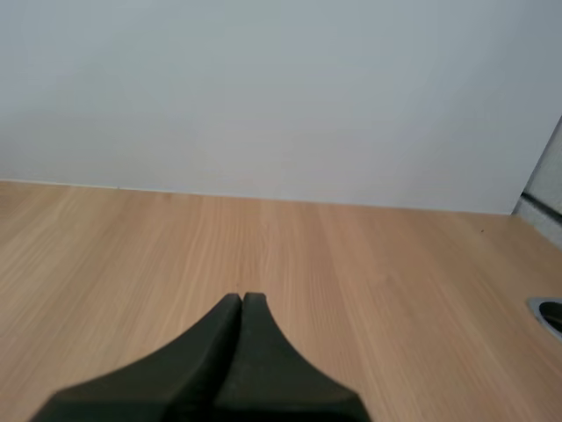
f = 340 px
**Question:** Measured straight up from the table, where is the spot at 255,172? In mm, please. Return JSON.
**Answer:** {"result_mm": 40}

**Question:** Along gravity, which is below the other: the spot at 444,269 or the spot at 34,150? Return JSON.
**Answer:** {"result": "spot at 444,269"}

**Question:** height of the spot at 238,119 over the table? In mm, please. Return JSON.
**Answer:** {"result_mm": 113}

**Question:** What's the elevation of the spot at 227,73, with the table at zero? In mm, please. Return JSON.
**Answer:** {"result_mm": 168}

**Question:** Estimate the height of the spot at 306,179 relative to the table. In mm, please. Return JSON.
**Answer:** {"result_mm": 36}

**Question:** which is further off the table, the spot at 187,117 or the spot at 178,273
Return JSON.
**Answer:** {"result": "spot at 187,117"}

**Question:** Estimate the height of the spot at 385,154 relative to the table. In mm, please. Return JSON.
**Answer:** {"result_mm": 82}

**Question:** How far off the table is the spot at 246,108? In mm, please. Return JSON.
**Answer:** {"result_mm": 128}

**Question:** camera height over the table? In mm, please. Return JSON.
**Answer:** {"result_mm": 242}

